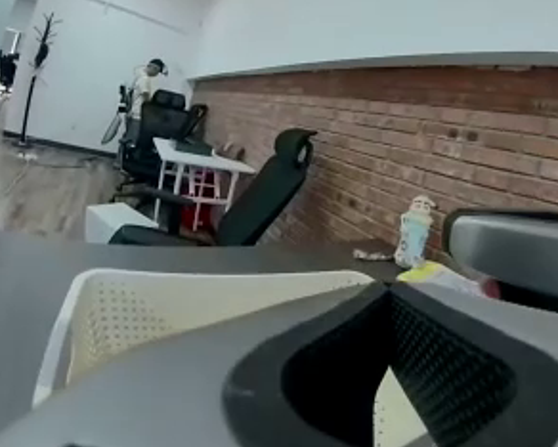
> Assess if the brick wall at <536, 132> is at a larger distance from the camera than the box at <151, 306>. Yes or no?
yes
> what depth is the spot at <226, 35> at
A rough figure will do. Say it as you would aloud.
two hundred seventy-one centimetres
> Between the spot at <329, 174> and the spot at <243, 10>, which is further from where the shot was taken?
the spot at <243, 10>
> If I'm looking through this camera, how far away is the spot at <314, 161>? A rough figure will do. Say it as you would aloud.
one hundred forty-six centimetres
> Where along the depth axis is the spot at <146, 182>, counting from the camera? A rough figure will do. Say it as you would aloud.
three hundred centimetres
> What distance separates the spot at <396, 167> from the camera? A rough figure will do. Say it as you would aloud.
one hundred centimetres
